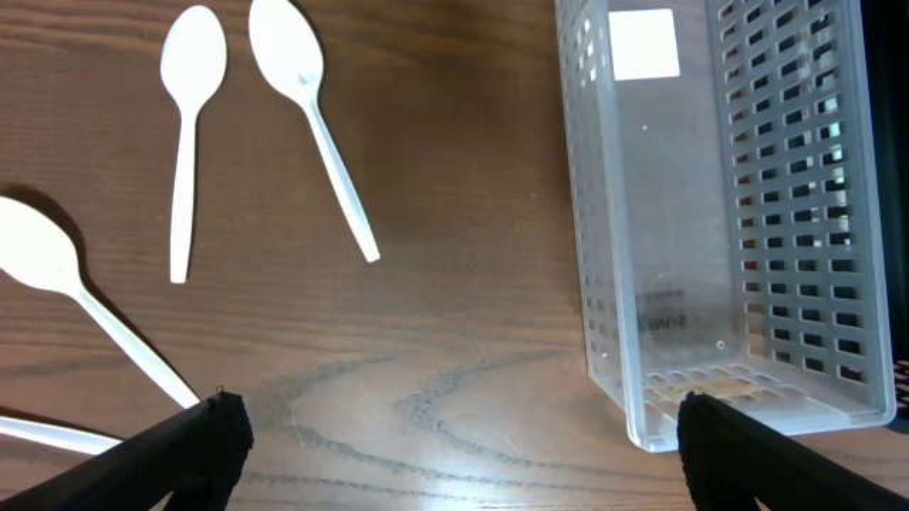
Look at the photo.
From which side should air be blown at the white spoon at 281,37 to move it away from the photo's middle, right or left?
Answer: right
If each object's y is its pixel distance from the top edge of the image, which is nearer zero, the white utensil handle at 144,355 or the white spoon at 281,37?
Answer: the white spoon
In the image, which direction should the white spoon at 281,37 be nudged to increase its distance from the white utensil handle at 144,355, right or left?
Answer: right
